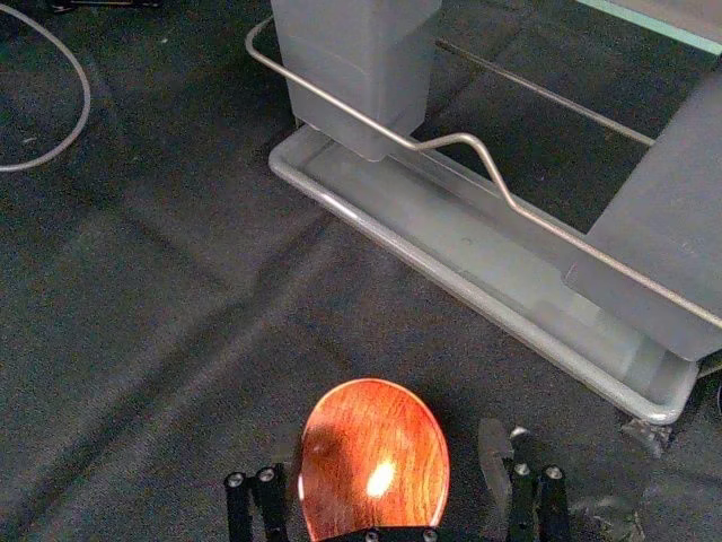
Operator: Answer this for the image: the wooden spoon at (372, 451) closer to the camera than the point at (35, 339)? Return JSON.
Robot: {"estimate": true}
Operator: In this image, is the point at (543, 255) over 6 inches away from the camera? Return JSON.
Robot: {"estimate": true}
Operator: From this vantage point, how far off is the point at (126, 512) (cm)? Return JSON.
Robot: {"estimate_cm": 18.0}
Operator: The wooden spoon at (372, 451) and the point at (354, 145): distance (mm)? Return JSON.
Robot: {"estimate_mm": 134}
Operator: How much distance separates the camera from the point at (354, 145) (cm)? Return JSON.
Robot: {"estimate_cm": 20.8}
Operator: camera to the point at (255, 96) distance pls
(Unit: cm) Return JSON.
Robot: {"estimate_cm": 29.1}
